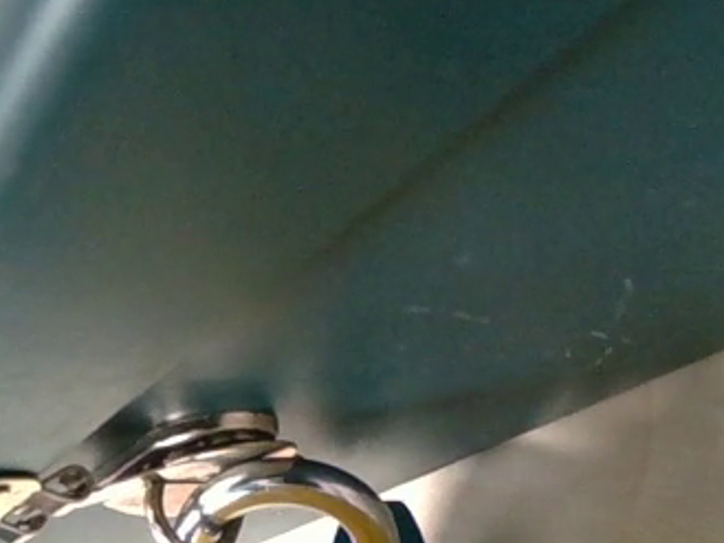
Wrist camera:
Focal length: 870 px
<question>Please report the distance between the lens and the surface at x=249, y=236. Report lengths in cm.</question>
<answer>That's 5.1 centimetres.</answer>
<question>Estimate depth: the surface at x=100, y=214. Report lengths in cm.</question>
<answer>It's 4.6 centimetres away.</answer>
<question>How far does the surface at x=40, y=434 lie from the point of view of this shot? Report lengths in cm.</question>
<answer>The depth is 7.2 centimetres.</answer>
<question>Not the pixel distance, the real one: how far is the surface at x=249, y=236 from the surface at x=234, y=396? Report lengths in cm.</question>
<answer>Roughly 2.7 centimetres in a straight line.</answer>
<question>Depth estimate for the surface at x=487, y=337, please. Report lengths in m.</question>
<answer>Maybe 0.072 metres.</answer>
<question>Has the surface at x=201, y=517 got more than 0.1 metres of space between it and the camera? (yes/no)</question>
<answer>No</answer>
